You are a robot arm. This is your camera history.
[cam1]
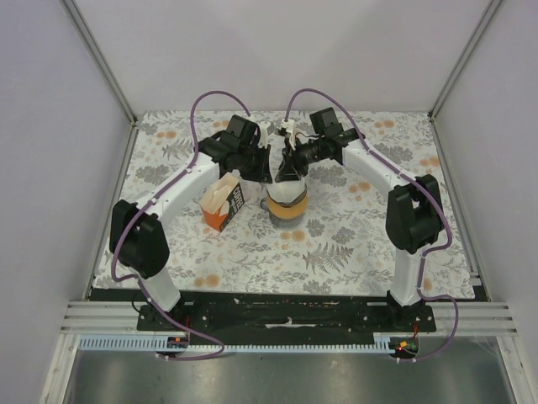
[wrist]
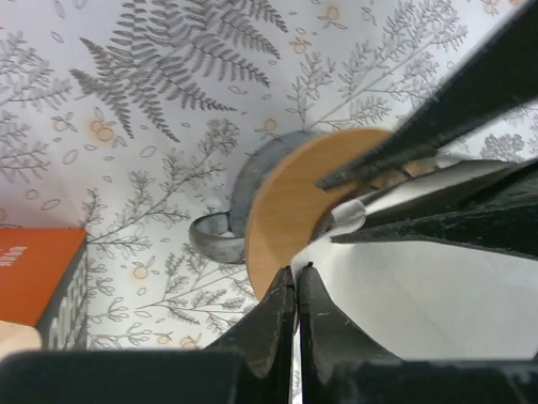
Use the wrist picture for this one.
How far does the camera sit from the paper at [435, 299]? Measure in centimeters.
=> 17.6
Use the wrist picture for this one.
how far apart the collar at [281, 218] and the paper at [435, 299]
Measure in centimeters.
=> 8.0
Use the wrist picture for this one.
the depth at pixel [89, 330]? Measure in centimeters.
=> 29.0
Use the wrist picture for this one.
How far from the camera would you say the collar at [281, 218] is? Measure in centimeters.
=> 20.3
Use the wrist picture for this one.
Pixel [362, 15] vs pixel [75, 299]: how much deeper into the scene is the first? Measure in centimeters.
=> 6.4
